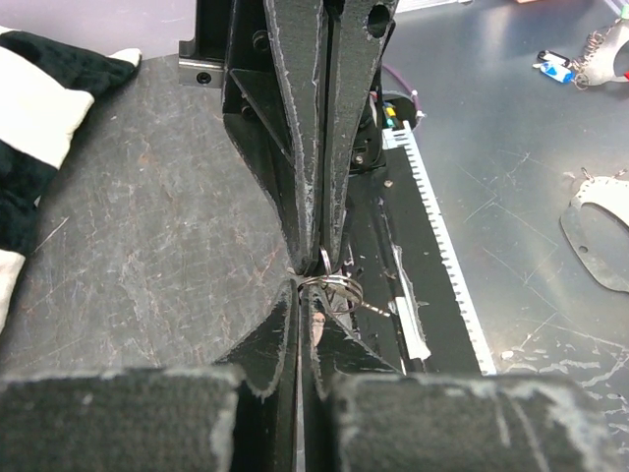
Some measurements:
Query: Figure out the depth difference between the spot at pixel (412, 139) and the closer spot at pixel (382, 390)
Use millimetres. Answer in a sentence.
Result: The distance from the camera to the spot at pixel (412, 139) minus the distance to the spot at pixel (382, 390) comes out to 561 millimetres.
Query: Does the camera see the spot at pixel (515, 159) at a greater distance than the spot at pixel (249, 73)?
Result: yes
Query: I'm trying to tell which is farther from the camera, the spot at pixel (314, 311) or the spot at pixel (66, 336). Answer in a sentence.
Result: For the spot at pixel (314, 311) versus the spot at pixel (66, 336), the deeper object is the spot at pixel (66, 336).
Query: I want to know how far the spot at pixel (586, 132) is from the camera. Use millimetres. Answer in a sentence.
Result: From where the picture was taken, the spot at pixel (586, 132) is about 566 millimetres away.
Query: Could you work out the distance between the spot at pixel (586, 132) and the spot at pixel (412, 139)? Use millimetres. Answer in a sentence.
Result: Taking depth into account, the spot at pixel (586, 132) and the spot at pixel (412, 139) are 226 millimetres apart.
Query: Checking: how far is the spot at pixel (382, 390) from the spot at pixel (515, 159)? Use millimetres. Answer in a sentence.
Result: The 3D distance between the spot at pixel (382, 390) and the spot at pixel (515, 159) comes to 592 millimetres.
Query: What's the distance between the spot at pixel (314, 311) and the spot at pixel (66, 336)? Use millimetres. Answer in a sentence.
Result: In the real scene, the spot at pixel (314, 311) and the spot at pixel (66, 336) are separated by 488 millimetres, point to point.
